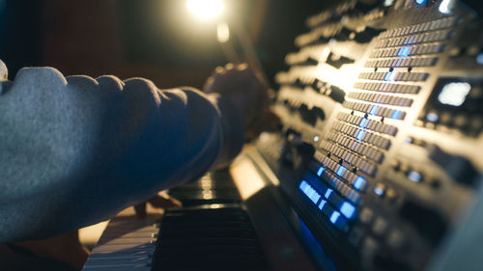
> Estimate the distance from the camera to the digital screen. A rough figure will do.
268 mm
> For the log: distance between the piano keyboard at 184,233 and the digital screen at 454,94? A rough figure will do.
266 mm
